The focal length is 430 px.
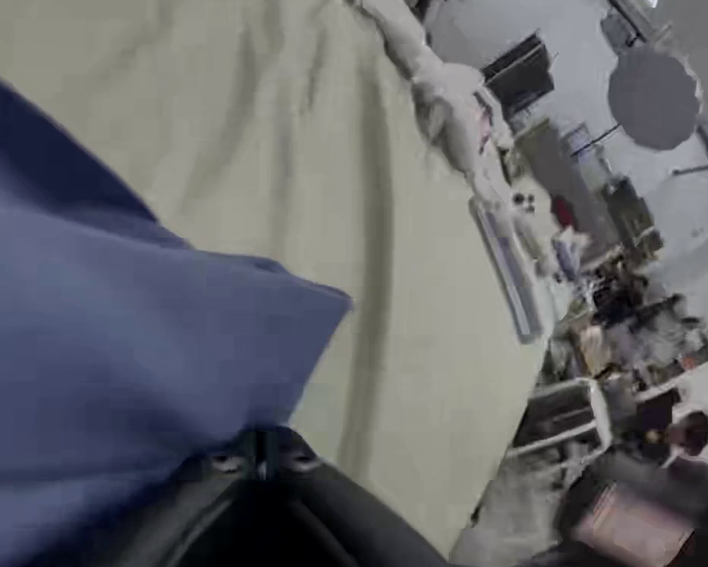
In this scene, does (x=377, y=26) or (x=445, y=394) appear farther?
(x=377, y=26)

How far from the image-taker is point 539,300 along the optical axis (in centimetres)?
51.0

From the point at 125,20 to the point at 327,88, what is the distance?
147 millimetres

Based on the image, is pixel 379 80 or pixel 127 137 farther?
pixel 379 80

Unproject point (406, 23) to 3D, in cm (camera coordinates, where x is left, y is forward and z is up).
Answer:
(-7.6, 45.5, 30.4)

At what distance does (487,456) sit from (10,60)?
32.2cm

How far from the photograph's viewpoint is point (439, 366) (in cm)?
25.1

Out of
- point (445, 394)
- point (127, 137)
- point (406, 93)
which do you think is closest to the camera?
point (127, 137)

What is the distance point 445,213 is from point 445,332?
0.120 meters

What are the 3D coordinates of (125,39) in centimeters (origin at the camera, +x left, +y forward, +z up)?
(8.8, 13.5, 9.8)

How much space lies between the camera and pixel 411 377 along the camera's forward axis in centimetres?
22.2

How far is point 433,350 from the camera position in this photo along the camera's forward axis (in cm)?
25.0

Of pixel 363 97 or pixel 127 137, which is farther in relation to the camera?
pixel 363 97

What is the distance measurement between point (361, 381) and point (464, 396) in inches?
4.22

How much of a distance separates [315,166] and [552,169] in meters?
3.372

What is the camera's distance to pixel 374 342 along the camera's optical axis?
20.4 centimetres

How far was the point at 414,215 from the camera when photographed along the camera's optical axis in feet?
0.961

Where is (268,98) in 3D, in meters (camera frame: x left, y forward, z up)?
(0.041, 0.202, 0.094)

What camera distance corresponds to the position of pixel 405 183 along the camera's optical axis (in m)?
0.302

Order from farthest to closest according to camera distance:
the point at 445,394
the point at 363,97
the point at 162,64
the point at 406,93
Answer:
the point at 406,93 → the point at 363,97 → the point at 445,394 → the point at 162,64

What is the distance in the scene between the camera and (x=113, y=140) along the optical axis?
0.364 feet

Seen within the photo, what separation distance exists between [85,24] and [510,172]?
54.4 cm

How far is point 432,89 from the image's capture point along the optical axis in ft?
1.305
